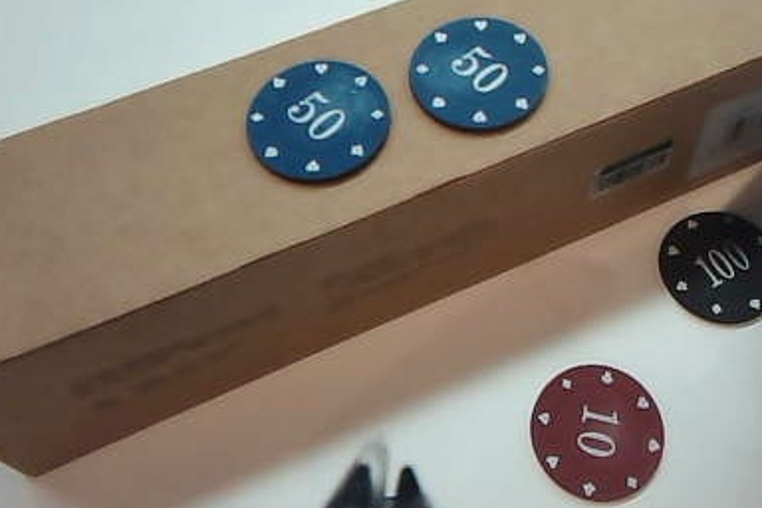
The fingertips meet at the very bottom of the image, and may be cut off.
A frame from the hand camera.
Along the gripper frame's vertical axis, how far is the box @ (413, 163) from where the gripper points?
down: 4.0 cm
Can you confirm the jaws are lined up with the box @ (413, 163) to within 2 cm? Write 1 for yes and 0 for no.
0
